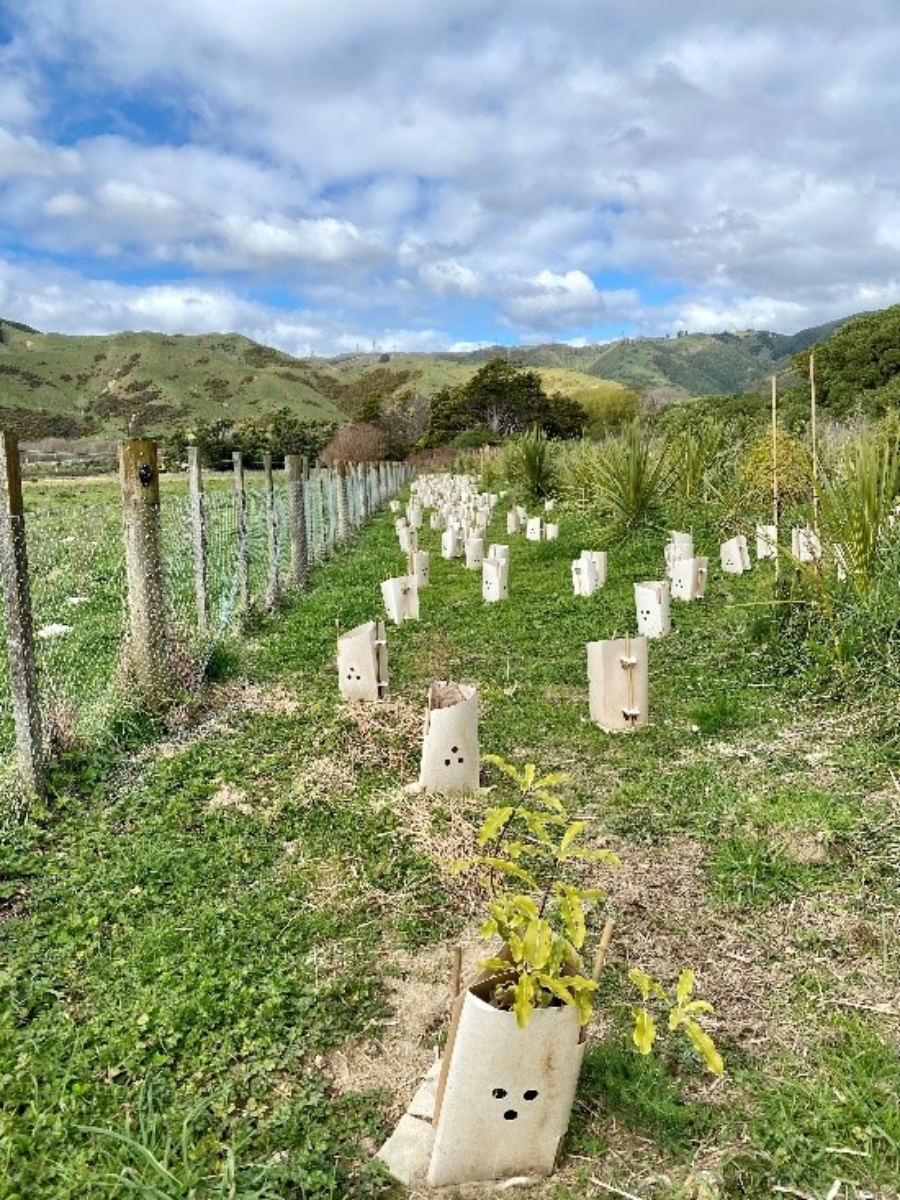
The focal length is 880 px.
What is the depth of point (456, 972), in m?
2.041
